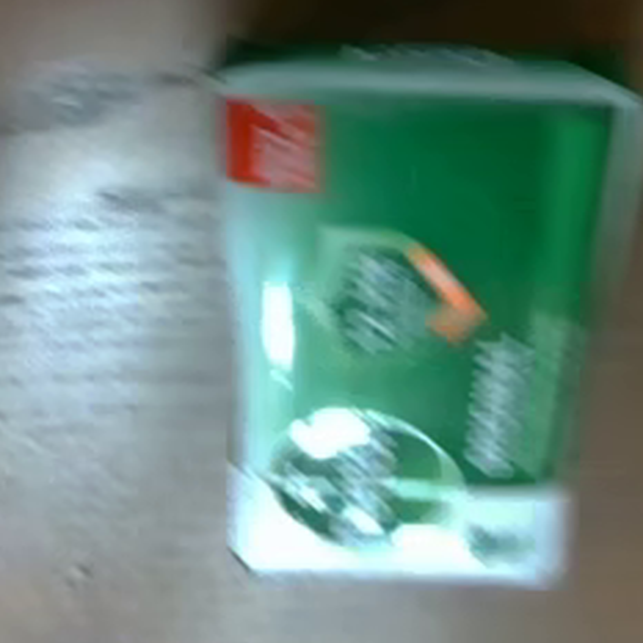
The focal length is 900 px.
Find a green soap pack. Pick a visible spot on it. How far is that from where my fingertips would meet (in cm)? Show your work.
Where the fingertips would meet: pixel (392, 573), depth: about 9.5 cm
Green soap pack: pixel (437, 164), depth: about 11.4 cm
Ahead = object depth - fingertip depth = 11.4 - 9.5 = 1.9 cm
Right of the fingertips: about 0.6 cm
Down from the fingertips: about -4.5 cm
Total distance = sqrt(ahead^2 + right^2 + down^2) = sqrt(1.9^2 + 0.6^2 + (-4.5)^2) = 4.9 cm
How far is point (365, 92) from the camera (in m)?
0.11
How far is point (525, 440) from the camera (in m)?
0.13
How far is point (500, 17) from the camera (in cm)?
13.2
